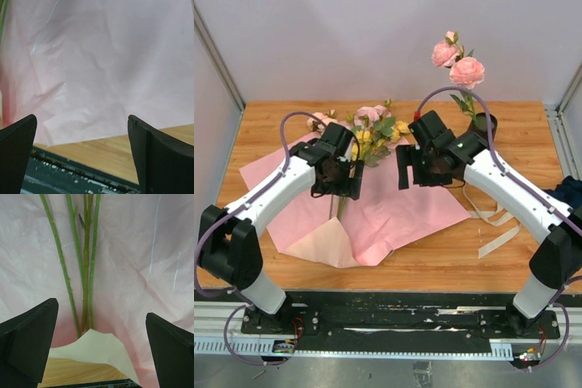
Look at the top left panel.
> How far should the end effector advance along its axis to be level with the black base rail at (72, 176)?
40 mm
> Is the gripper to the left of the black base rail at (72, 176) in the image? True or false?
False
